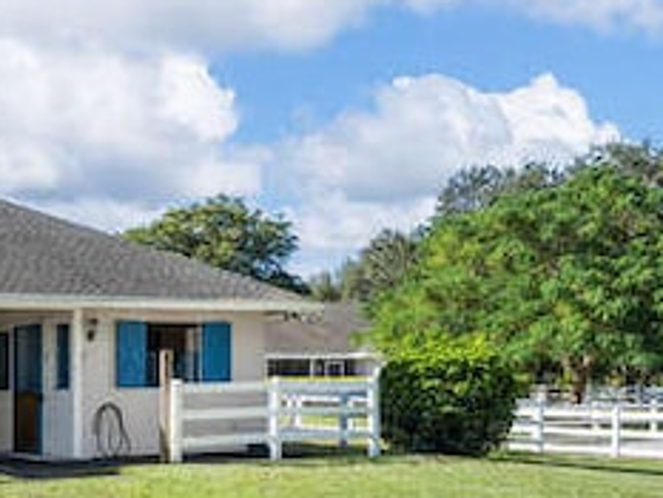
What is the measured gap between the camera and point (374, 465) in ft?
44.9

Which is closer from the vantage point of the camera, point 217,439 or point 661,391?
point 217,439

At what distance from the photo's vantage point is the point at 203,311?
50.9ft

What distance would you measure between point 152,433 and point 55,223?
4.11 m

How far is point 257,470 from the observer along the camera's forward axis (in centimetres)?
1259

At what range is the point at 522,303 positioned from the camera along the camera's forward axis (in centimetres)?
2824

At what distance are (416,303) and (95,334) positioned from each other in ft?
53.0

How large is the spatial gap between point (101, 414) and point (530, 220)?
16984mm

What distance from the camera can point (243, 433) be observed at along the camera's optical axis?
15919 mm

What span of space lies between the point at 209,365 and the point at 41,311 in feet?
8.37

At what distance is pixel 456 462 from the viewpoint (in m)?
14.5

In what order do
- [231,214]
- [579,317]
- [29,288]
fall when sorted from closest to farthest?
[29,288] < [579,317] < [231,214]

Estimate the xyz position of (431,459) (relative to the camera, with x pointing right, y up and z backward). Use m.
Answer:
(1.28, -2.77, -14.66)

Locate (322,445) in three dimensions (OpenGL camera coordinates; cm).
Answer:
(-13, -310, -1741)

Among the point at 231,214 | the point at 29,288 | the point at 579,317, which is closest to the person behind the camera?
the point at 29,288

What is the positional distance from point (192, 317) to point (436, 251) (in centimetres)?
1570

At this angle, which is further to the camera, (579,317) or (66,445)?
(579,317)

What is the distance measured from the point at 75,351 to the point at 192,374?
2001 mm

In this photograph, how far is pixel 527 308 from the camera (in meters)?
28.0

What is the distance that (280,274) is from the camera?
59.9 meters

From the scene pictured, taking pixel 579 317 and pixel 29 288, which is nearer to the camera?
pixel 29 288

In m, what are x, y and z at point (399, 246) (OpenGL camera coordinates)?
(4.06, 0.04, -71.38)

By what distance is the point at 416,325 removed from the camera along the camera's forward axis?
2942 cm
